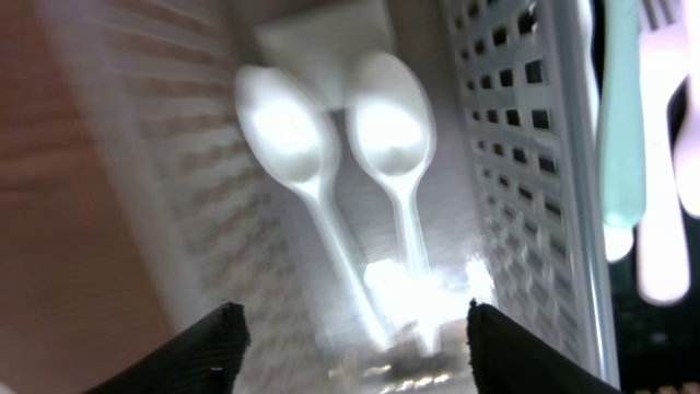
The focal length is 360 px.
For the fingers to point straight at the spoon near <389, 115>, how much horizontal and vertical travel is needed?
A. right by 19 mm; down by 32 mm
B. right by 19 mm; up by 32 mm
B
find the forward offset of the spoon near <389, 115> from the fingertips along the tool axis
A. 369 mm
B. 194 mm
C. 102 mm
C
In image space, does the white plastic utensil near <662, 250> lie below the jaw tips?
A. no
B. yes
A
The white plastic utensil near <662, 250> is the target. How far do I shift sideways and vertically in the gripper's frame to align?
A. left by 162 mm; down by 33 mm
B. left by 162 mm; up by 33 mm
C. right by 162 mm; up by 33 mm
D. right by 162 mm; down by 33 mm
D
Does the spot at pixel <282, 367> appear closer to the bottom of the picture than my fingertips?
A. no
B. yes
B
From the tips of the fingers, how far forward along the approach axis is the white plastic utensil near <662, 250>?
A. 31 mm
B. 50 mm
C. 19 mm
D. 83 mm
D
